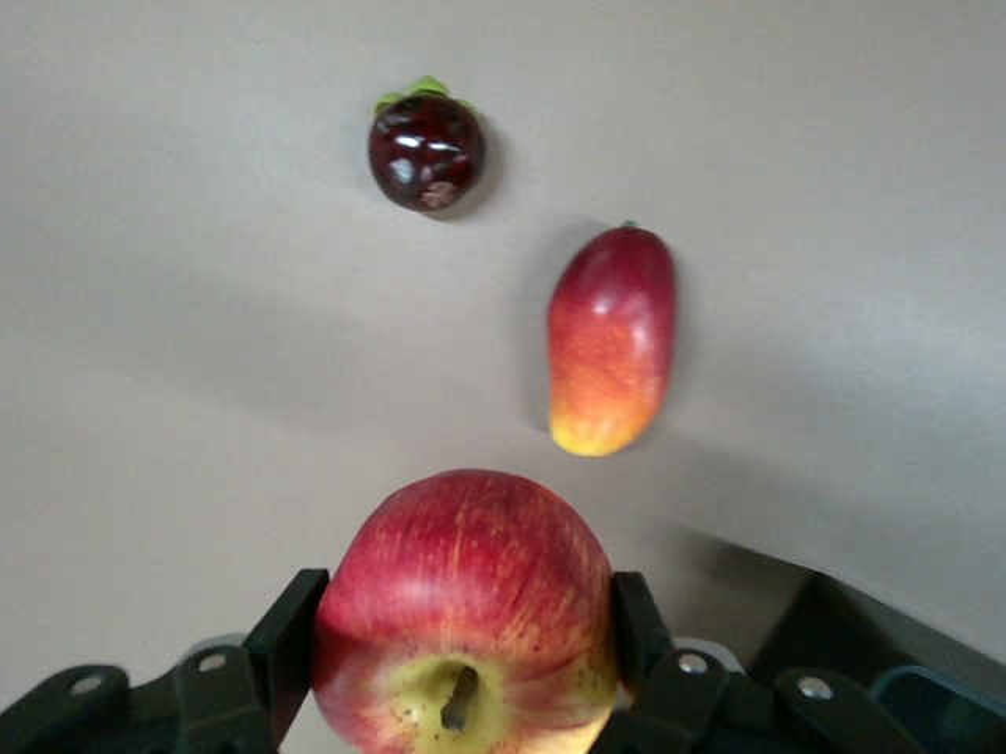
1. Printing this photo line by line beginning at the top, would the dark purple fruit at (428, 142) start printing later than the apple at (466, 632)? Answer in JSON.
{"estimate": "no"}
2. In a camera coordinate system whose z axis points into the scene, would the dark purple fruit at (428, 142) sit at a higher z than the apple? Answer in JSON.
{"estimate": "yes"}
